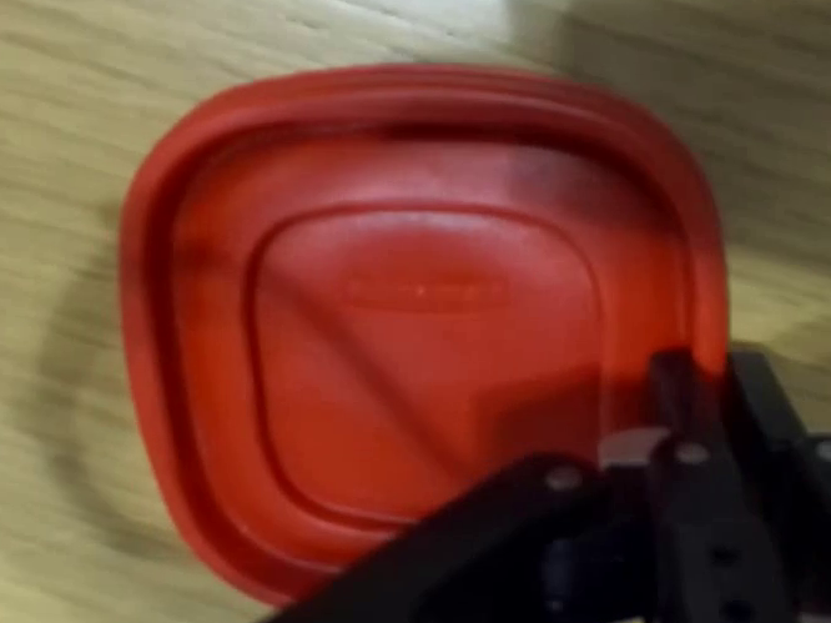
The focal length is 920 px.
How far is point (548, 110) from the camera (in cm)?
14.9
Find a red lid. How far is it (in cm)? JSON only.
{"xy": [424, 235], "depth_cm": 16.6}
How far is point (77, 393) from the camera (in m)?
0.190
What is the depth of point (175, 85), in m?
0.165
